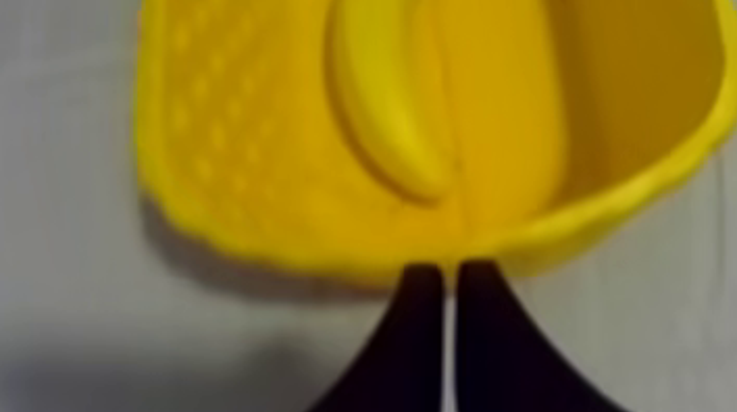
Which one is closer up, the point at (130, 192) or the point at (136, 132)? Tell me briefly.
Answer: That would be the point at (136, 132).
Can you tell how far the point at (184, 329) is from the camera, in inches? Tell me briefly.
Answer: About 13.4 in from the camera.
How far does the camera sit from the point at (388, 254), in inches? Tell me briefly.
Answer: It's roughly 8.6 in from the lens.
Judge whether the point at (277, 107) lies more than 30 in away from the camera. Yes or no?
Answer: no
Depth estimate for the point at (163, 331), please. (Unit: inches) Tell me briefly.
Answer: Somewhere near 13.4 in.
